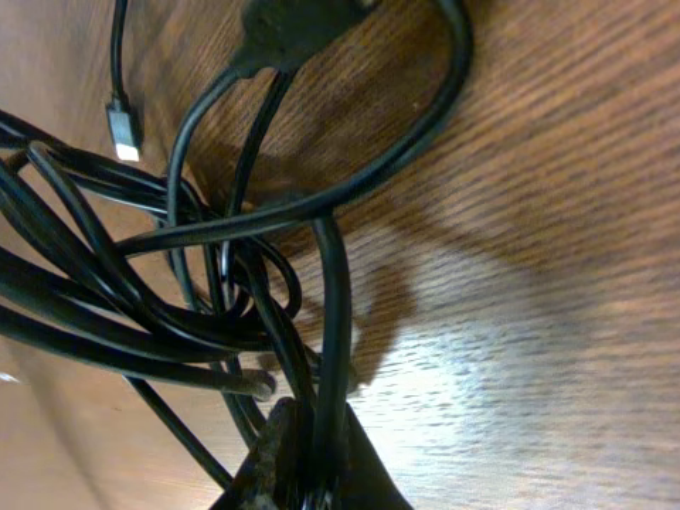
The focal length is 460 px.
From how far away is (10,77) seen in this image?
243mm

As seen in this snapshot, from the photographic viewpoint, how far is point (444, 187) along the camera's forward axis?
0.321 ft

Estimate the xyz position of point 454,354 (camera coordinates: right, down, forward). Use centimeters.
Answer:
(2.8, 2.5, 11.5)

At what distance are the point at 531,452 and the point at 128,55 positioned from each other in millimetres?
173

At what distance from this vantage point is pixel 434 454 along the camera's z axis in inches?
5.31

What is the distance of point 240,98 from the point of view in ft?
0.42

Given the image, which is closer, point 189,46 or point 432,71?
point 432,71

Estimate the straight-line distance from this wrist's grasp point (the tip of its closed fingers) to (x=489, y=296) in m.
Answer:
0.04

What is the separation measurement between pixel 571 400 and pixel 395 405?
0.171 feet

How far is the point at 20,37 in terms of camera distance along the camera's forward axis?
0.694 feet

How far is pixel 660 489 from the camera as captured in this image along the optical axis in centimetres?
9.3

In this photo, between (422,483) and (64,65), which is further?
(64,65)

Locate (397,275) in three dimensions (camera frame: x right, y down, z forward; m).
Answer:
(0.014, 0.005, 0.117)

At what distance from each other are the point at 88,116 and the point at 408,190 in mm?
163

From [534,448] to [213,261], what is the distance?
0.312 feet

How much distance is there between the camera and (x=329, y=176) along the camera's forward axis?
0.385 feet

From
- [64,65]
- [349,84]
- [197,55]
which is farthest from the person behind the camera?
[64,65]

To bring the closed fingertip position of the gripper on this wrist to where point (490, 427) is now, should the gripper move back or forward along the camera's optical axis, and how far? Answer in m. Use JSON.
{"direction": "forward", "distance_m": 0.021}

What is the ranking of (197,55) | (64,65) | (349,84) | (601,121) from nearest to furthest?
(601,121) → (349,84) → (197,55) → (64,65)

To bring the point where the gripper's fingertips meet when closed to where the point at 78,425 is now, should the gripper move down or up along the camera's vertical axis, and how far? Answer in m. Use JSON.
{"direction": "down", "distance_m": 0.188}

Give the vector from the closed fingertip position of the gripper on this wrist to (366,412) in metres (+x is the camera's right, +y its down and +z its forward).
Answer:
(0.012, 0.016, 0.053)

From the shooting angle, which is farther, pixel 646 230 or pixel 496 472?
pixel 496 472

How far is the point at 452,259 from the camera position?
0.10m

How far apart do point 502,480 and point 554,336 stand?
5.0cm

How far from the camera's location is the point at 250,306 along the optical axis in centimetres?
13.9

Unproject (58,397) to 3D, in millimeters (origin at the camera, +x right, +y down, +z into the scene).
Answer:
(-389, 197, 616)

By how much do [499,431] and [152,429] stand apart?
0.30m
